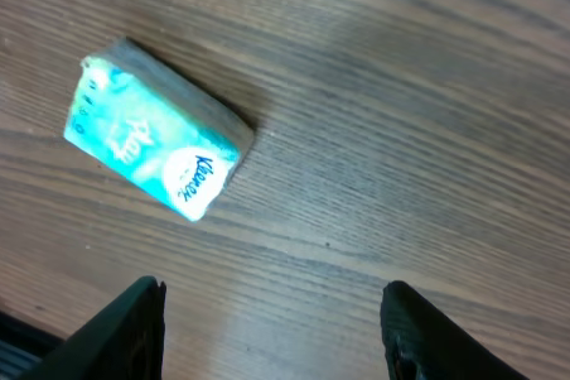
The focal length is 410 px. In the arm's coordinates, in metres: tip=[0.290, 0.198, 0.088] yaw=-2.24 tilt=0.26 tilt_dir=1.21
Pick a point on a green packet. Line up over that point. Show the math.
Green packet: pixel (154, 128)
Spot straight below the gripper: (339, 127)
Offset right in the image: about -0.073 m
Offset up in the image: about 0.004 m
Image right, in the arm's axes = (cos(yaw), sin(yaw)) = (cos(-2.24), sin(-2.24)) = (-0.620, -0.784)
Image up, in the arm's axes = (-sin(yaw), cos(yaw)) = (0.784, -0.620)
Move = offset right * image right + offset up * image up = -0.073 * (-0.620, -0.784) + 0.004 * (0.784, -0.620) = (0.048, 0.055) m
Goal = tip + move = (0.290, 0.198) + (0.048, 0.055) = (0.338, 0.253) m
Length of the move = sqrt(0.048^2 + 0.055^2) = 0.073 m
Lined up to begin with (within 0.02 m)? 0.073 >= 0.02, so no
